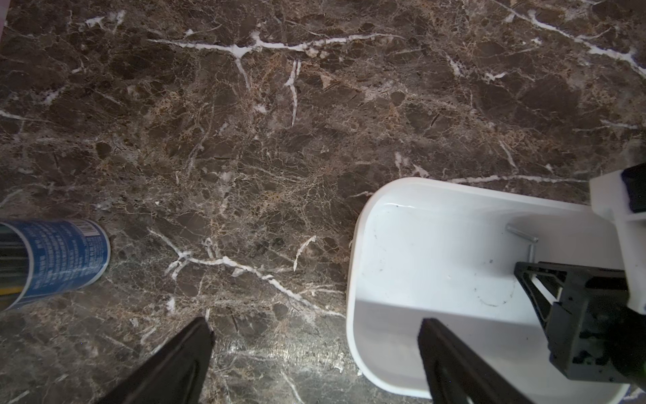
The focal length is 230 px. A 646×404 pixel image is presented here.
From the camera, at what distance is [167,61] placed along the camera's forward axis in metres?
0.25

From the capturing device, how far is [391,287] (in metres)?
0.24

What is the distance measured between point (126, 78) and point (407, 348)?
41.0 cm

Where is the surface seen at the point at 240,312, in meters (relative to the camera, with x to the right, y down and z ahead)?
(-0.079, 0.110, 0.239)

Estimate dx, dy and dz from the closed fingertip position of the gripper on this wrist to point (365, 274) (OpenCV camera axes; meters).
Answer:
(0.054, 0.024, 0.150)

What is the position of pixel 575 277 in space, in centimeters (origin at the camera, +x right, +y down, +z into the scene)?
(19.4, 5.3, 16.9)

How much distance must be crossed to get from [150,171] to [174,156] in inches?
1.15

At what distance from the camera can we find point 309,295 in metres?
0.24

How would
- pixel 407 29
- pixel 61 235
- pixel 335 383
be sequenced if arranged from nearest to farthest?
pixel 61 235
pixel 335 383
pixel 407 29

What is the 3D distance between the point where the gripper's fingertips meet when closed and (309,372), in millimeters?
184

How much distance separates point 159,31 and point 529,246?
0.47 meters

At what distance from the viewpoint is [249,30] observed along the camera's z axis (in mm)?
259

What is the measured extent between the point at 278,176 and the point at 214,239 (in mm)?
92

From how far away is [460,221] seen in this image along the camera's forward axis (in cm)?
25.4

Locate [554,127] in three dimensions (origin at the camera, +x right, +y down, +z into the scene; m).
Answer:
(0.282, -0.082, 0.267)

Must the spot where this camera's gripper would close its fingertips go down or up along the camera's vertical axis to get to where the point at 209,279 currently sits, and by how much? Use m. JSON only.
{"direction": "down", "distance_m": 0.027}

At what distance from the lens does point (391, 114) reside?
0.26m

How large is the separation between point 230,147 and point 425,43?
0.831 feet

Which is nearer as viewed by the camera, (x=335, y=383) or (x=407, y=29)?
(x=335, y=383)

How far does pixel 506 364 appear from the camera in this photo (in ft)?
0.80

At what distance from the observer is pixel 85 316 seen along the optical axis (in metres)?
0.23

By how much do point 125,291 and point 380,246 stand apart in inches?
10.68

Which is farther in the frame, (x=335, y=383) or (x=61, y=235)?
(x=335, y=383)

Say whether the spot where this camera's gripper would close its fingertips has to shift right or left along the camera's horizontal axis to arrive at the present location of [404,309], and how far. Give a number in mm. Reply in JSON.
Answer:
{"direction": "right", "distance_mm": 96}

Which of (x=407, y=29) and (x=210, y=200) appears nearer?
(x=210, y=200)

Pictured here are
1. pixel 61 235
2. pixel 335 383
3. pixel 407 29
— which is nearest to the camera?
pixel 61 235

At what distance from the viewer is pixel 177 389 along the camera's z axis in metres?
0.08
